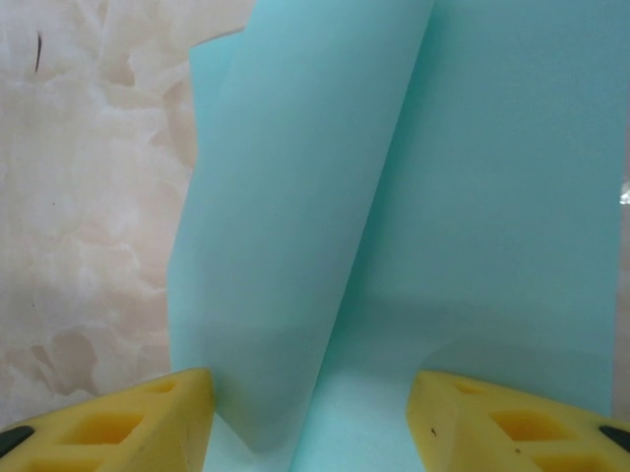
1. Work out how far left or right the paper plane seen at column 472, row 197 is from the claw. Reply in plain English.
Approximately 3.2 cm right.
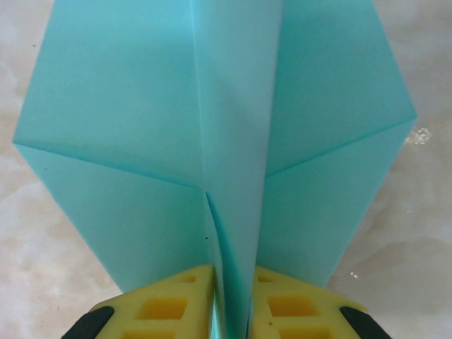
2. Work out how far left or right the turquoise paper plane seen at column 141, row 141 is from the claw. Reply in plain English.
Approximately 2.9 cm left.
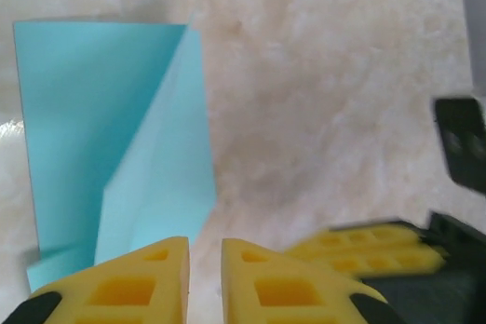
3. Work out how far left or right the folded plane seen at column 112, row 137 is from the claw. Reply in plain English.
Approximately 4.4 cm left.
